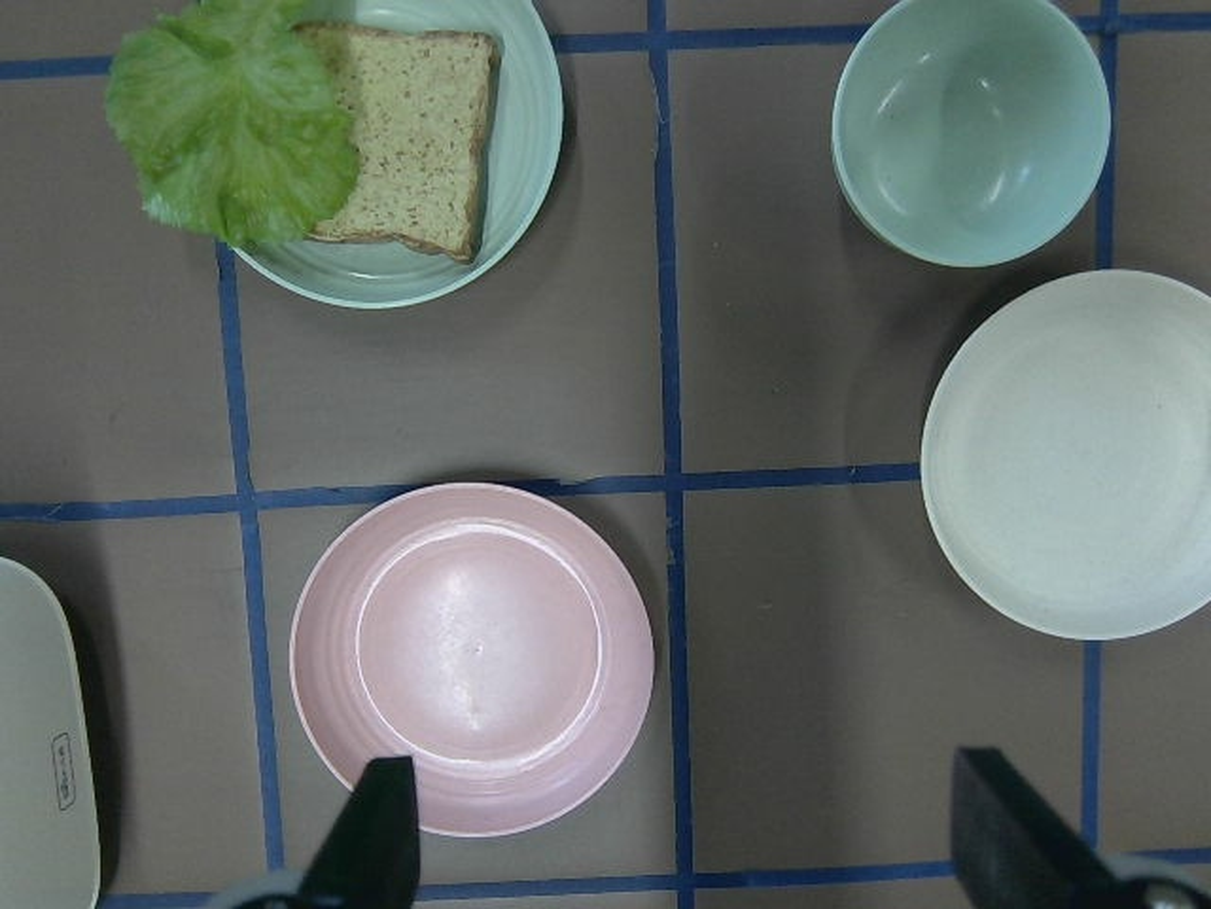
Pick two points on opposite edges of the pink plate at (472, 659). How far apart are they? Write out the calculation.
Physical size ~ 20.5 cm
Edge pixels: (316, 566), (630, 749)
Apparent size = sqrt((630 - 316)**2 + (749 - 566)**2) = 363 px
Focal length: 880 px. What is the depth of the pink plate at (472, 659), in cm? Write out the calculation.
Depth = focal length * physical size / apparent size = 880 * 20.5 / 363 = 49.7 cm
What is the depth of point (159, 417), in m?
0.50
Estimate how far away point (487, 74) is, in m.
0.46
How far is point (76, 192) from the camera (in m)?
0.48
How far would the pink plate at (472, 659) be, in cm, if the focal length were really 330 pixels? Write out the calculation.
Depth = focal length * physical size / apparent size = 330 * 20.5 / 363 = 18.6 cm
